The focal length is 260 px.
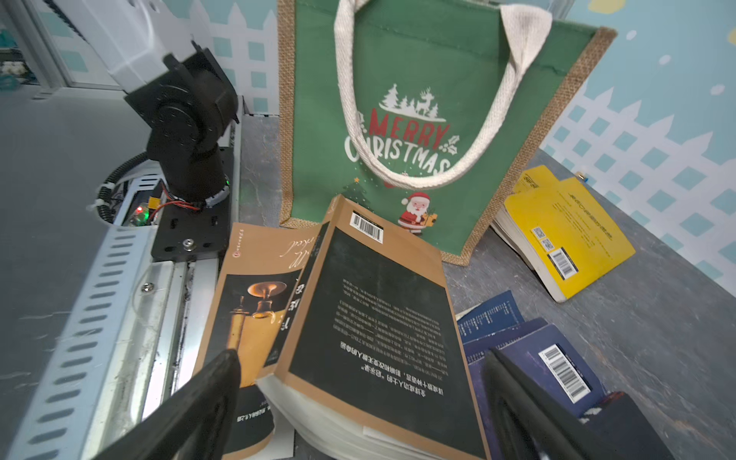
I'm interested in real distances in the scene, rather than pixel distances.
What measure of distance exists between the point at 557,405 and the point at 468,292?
26.2cm

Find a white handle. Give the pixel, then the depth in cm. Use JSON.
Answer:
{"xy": [349, 79], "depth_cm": 20.8}

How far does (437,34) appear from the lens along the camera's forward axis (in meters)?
0.202

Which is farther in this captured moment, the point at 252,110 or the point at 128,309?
the point at 252,110

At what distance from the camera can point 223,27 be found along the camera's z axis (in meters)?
0.468

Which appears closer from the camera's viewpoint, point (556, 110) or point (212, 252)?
point (556, 110)

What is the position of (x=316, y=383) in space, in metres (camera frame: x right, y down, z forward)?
(-0.024, 0.078, 0.134)

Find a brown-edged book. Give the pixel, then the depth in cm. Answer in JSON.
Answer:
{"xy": [378, 319], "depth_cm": 18.9}

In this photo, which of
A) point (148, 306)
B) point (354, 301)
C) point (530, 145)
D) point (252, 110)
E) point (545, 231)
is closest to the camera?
point (354, 301)

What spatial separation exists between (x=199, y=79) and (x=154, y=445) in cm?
25.8

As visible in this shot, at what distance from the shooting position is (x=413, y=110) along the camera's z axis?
9.53 inches

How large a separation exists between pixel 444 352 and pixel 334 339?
3.84 inches

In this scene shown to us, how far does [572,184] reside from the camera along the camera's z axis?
44.1 cm

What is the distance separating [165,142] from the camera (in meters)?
0.239

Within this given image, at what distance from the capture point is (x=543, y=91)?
0.223m

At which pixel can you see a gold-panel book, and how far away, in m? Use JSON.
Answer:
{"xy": [255, 303], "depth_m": 0.253}

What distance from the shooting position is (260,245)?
30.0cm

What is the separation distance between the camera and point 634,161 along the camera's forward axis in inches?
20.80

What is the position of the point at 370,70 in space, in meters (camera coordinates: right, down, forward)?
(0.008, -0.122, 0.222)

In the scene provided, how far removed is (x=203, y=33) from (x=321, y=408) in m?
0.592
